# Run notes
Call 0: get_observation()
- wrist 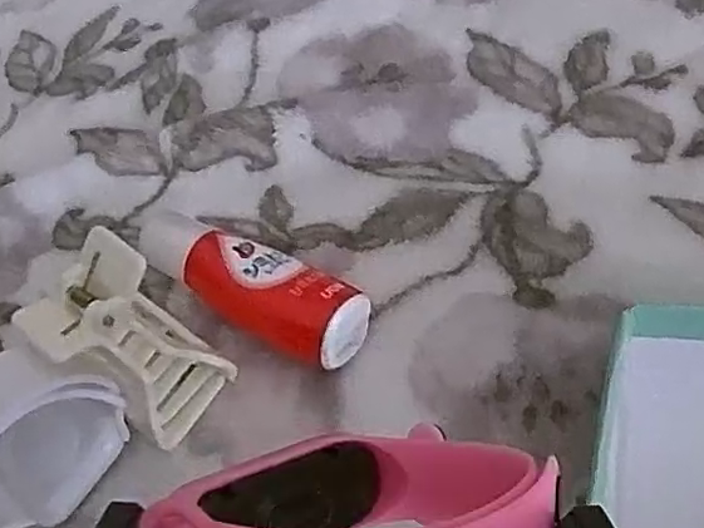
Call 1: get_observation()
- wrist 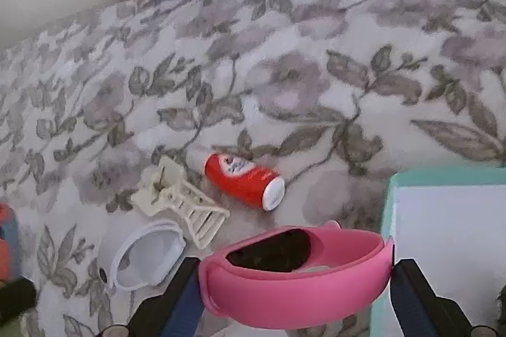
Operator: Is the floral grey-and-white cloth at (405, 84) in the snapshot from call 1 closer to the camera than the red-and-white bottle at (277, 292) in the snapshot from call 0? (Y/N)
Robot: N
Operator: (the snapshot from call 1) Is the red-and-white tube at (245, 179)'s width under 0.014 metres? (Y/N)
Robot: N
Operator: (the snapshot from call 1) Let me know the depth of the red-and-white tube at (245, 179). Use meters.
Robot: About 0.22 metres
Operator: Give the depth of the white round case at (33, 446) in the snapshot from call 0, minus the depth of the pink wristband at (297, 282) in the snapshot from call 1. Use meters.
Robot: 0.11 metres
